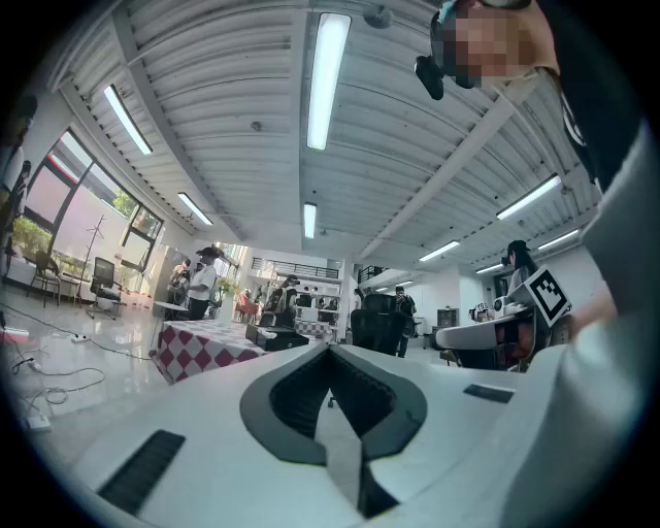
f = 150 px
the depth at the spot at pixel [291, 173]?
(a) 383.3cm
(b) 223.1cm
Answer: (b)
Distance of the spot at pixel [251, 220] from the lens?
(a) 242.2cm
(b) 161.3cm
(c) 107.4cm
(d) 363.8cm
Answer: (d)
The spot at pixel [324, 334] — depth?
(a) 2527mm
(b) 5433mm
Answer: (a)
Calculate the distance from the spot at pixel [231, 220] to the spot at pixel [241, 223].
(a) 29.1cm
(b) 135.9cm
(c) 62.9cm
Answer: (a)
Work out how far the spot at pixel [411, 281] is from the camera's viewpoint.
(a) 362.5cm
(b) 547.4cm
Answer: (b)
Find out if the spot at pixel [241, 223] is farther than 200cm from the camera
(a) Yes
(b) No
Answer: (a)
